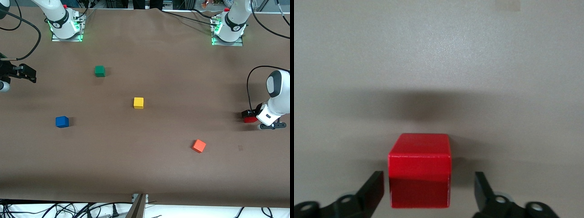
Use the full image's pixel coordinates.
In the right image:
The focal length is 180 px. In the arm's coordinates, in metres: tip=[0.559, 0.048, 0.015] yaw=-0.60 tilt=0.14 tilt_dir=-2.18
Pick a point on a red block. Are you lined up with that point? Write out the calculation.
Red block: pixel (420, 177)
Spot straight below the gripper: (429, 177)
Offset right in the picture ≈ -0.005 m
Offset up in the picture ≈ 0.015 m
Picture right, in the arm's axes = (cos(yaw), sin(yaw)) = (cos(-0.60), sin(-0.60)) = (0.825, -0.565)
Picture up, in the arm's axes = (-sin(yaw), cos(yaw)) = (0.565, 0.825)
Move = offset right * picture right + offset up * picture up = -0.005 * (0.825, -0.565) + 0.015 * (0.565, 0.825) = (0.004, 0.015) m
Goal = tip + move = (0.559, 0.048) + (0.004, 0.015) = (0.563, 0.063) m
Length of the move = sqrt(0.004^2 + 0.015^2) = 0.016 m
Lined up (within 0.02 m)? 0.016 < 0.02, so yes
